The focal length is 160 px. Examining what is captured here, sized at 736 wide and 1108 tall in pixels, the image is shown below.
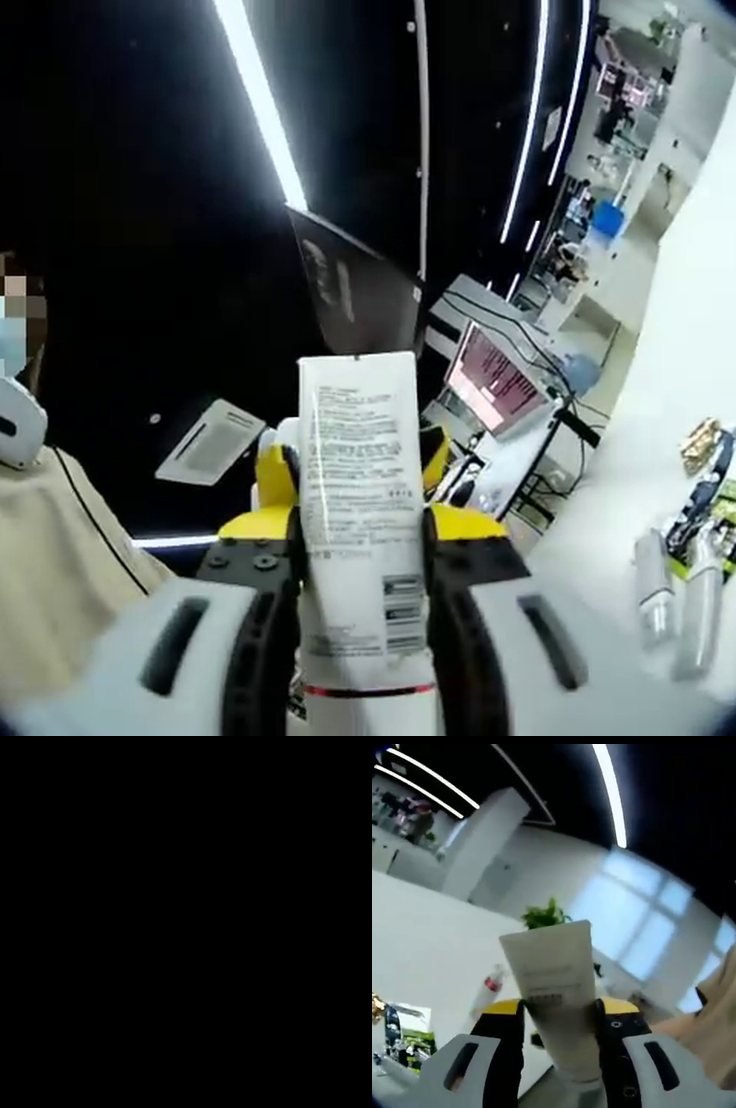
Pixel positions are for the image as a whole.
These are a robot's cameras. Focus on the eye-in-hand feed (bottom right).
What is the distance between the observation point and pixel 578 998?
91mm

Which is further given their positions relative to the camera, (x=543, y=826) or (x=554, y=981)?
(x=543, y=826)

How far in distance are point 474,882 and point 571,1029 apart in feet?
10.35

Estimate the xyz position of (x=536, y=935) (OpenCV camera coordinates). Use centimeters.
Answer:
(-0.9, 0.5, 8.9)

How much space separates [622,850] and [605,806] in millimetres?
819

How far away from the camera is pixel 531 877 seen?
2.89 m

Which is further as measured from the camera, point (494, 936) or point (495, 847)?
point (495, 847)

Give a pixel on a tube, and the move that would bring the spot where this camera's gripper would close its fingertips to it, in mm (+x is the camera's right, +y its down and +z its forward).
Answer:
[556, 987], offset (2, -19, -33)

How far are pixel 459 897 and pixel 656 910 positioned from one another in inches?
132.27

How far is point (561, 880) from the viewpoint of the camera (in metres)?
2.67

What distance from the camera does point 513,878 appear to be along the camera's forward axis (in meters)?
3.04

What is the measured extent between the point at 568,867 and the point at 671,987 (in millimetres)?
2566

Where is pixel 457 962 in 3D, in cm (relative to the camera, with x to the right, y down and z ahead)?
(-33.8, 12.6, 47.9)

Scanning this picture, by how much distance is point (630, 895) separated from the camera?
2.23 metres

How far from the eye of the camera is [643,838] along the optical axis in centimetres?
195.9

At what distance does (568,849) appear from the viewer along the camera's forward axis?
2.73 meters

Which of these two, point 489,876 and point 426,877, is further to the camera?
point 489,876

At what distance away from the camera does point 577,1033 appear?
98mm
